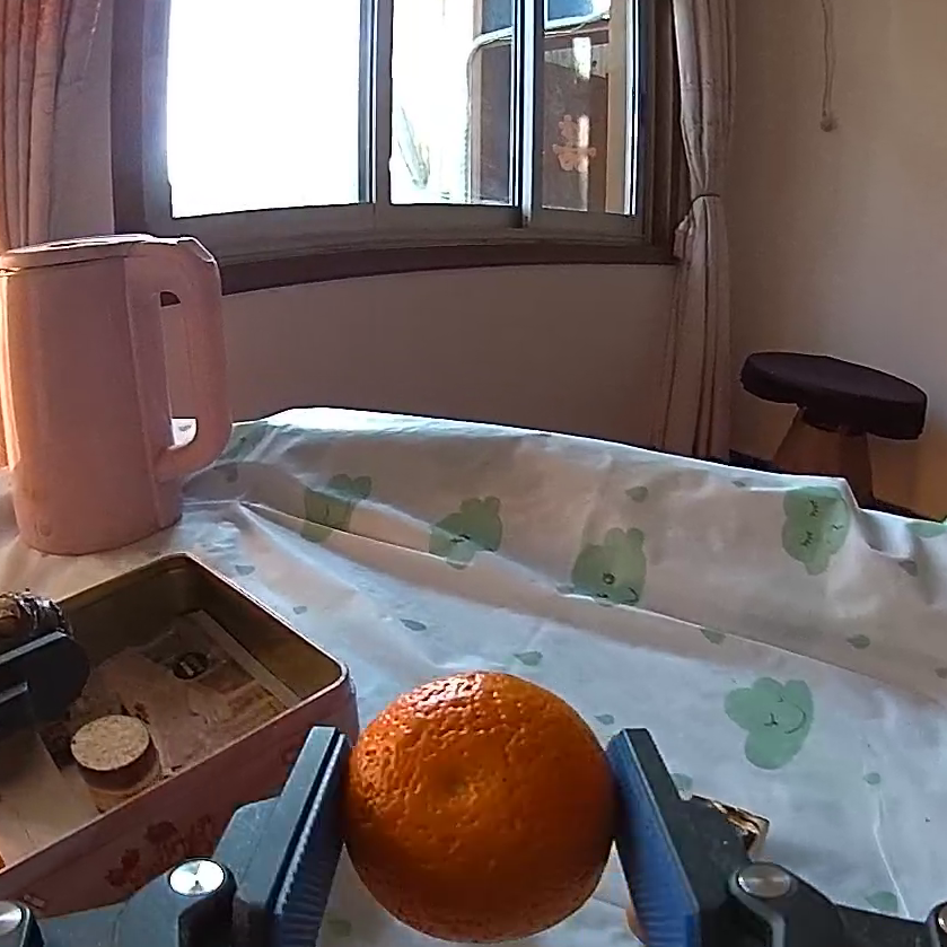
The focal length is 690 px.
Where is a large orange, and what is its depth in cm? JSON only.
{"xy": [481, 800], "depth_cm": 9.5}
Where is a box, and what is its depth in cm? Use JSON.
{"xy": [174, 821], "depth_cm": 20.4}
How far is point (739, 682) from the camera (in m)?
0.322
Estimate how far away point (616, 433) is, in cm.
221.1
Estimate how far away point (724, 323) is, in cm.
215.4
